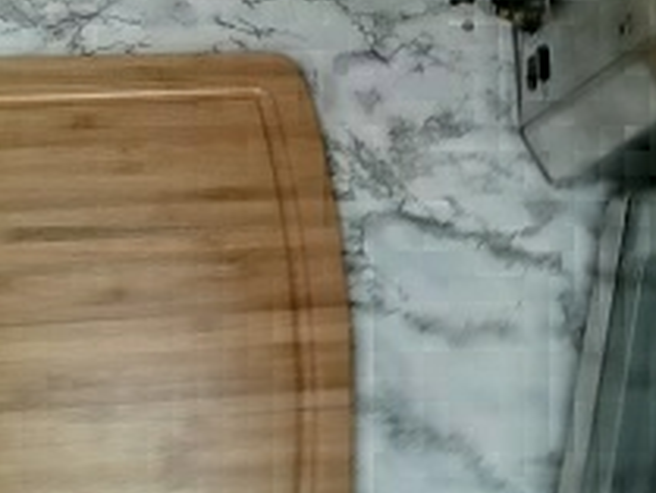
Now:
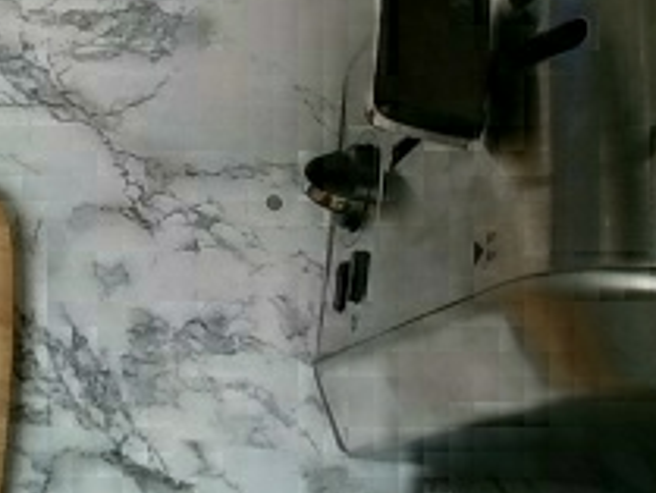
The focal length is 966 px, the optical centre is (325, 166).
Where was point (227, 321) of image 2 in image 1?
[452, 115]
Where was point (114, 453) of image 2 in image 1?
[399, 211]
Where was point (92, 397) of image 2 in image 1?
[376, 178]
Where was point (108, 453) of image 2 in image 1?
[395, 212]
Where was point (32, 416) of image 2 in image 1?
[343, 195]
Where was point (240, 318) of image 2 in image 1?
[461, 111]
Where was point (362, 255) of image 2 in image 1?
[543, 48]
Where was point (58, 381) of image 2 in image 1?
[352, 172]
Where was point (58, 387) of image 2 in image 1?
[353, 176]
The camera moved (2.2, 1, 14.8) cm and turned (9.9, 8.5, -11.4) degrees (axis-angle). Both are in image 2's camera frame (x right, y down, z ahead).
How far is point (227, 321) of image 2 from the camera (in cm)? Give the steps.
Same point in image 1: (452, 115)
Lens distortion: small
Without the rotation = (452, 115) rotated by (-9.9, -8.5, 11.4) degrees = (300, 293)
Parallax in x = 300 − 227 = 73 px
Pixels from centre = 300 − 325 = -25 px
Depth = (focal length × move right − pixels from centre × move ahead) / parallax = (966 × 2.2 − (-25) × 14.8) / 73 = (2125.2 − (-370)) / 73 = 2495.2 / 73 = 34.2 cm
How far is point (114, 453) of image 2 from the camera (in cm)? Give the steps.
Same point in image 1: (399, 211)
Lens distortion: small
Without the rotation = (399, 211) rotated by (-9.9, -8.5, 11.4) degrees = (229, 380)
Parallax in x = 229 − 114 = 115 px
Pixels from centre = 229 − 325 = -96 px
Depth = (focal length × move right − pixels from centre × move ahead) / parallax = (966 × 2.2 − (-96) × 14.8) / 115 = (2125.2 − (-1420.8)) / 115 = 3546 / 115 = 30.8 cm
